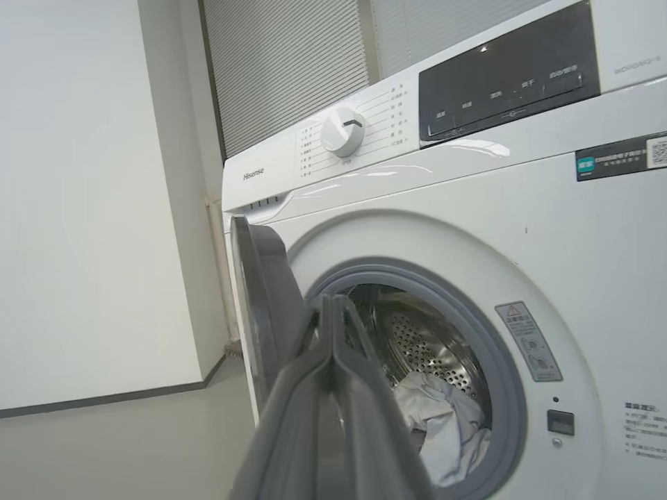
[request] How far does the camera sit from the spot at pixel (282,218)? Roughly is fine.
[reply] 0.47 m.
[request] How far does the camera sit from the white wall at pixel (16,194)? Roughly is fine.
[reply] 1.26 m.
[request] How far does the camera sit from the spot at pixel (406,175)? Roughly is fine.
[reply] 0.36 m.
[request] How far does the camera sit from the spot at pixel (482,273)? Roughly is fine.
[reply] 0.33 m.
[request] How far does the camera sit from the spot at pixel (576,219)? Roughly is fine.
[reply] 0.27 m.
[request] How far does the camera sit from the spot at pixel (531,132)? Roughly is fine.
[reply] 0.28 m.
